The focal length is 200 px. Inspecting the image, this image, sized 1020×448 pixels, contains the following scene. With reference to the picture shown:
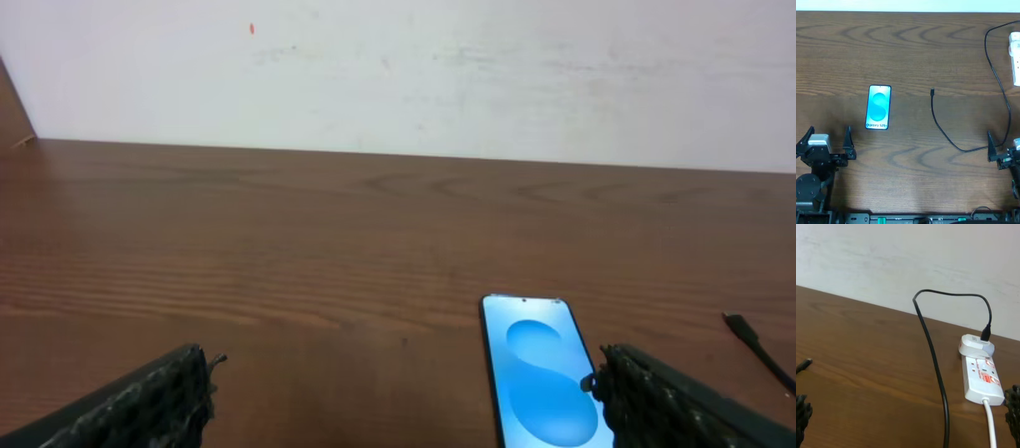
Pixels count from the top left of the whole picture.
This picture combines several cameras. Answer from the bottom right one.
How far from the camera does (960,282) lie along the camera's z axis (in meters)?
0.567

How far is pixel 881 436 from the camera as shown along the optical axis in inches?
10.32

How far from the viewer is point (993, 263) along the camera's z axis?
0.540m

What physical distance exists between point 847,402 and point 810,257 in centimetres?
49.5

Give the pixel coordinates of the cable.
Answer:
(936, 366)

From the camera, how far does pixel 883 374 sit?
36.5 cm

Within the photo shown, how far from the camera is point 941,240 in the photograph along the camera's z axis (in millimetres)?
526

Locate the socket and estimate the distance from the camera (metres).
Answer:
(981, 372), 0.386 metres

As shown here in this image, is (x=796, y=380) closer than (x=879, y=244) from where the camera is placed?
Yes

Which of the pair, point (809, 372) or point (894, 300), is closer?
point (809, 372)

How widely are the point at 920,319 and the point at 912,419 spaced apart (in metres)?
0.342

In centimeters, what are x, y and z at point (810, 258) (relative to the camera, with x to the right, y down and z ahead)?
(-29.5, -23.5, 59.7)

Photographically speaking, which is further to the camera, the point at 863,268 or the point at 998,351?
the point at 863,268

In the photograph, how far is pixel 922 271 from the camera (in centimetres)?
56.6

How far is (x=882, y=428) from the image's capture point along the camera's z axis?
0.271 m

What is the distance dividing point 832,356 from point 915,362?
165 millimetres

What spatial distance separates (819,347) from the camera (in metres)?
0.394

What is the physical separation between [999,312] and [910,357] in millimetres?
323

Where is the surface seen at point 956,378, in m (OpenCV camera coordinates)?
(0.094, 0.083, 0.396)
